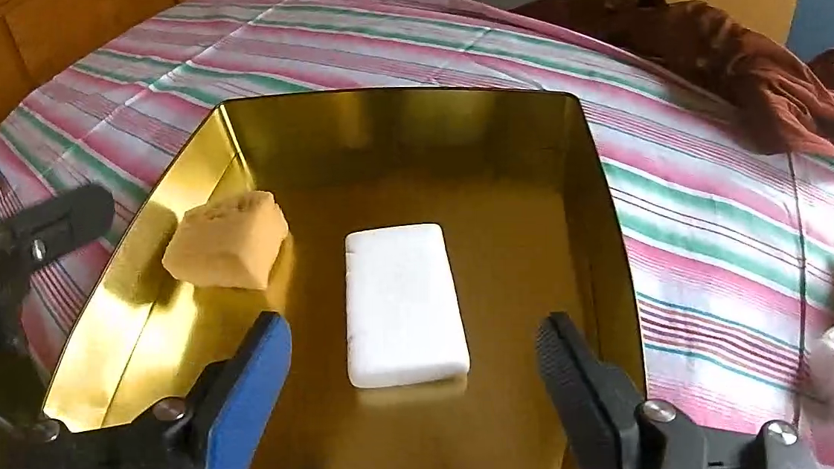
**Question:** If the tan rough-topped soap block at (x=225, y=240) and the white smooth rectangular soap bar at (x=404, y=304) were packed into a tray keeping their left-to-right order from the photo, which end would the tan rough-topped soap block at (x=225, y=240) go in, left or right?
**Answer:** left

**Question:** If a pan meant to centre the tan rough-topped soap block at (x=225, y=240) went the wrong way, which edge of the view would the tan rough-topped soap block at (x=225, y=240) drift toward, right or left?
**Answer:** left

